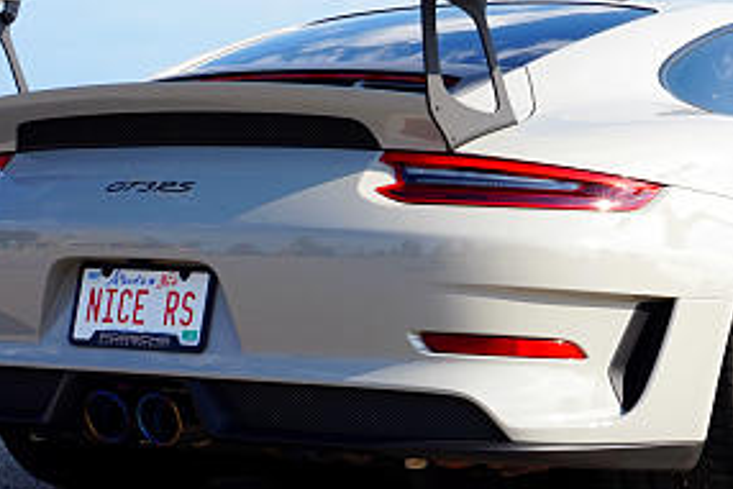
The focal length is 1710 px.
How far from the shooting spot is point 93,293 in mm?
3877

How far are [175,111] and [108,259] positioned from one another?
0.37 meters

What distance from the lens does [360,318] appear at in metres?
3.60

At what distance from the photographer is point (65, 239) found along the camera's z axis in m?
3.89

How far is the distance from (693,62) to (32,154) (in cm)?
168

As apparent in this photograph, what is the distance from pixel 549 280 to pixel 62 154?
1267 millimetres

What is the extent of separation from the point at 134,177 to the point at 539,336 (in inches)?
39.4

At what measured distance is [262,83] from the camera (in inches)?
153

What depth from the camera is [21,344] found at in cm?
397

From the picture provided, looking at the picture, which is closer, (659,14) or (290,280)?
(290,280)

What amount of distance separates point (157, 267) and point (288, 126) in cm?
42

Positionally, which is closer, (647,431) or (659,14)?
(647,431)

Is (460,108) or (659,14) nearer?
(460,108)

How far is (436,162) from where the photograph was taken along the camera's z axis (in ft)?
11.9

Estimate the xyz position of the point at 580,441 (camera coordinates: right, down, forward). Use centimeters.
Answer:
(45, 42, 360)

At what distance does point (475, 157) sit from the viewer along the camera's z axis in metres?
3.61

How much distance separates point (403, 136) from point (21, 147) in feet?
3.54

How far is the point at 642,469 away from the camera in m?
3.77

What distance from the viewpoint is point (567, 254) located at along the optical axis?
11.6ft

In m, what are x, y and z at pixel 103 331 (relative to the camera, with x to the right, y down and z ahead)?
(-0.58, 0.19, 3.84)

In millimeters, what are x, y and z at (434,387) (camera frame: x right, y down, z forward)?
(141, 296, 3545)
